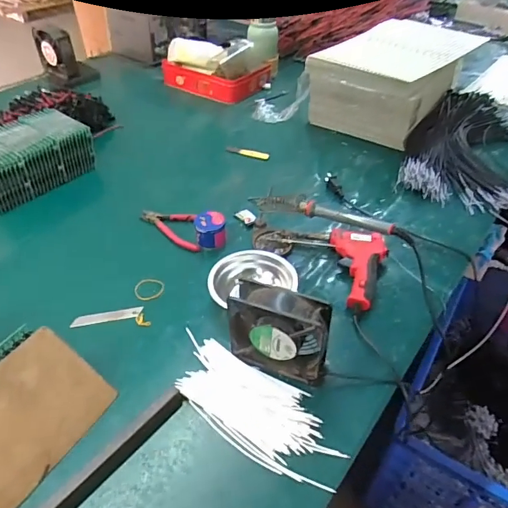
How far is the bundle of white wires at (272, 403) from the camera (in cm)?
54.4
